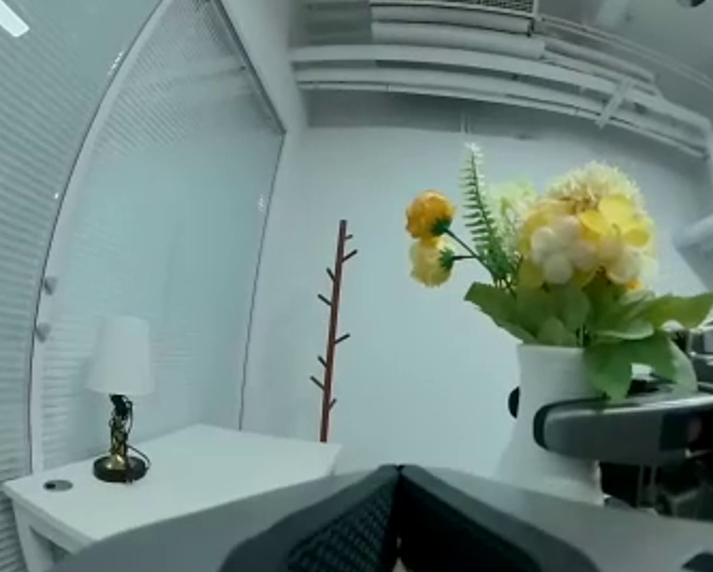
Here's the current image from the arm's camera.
### Work out how far the spot at (x=479, y=321) is from the camera's viewpoint.
(A) 3.70 meters (B) 1.79 meters
B

### How far does the camera sit from the white table @ (x=188, y=477)?
(A) 0.73 meters (B) 0.41 meters
A

### What's the additional depth of the spot at (x=496, y=112) compared with the spot at (x=240, y=30)?
(A) 1.55 meters (B) 0.49 meters (C) 0.88 meters (D) 0.28 meters
C

### Is the vase @ (x=562, y=393) nearer the camera than the spot at (x=419, y=442), or is it the reverse?
(A) the spot at (x=419, y=442) (B) the vase @ (x=562, y=393)
B

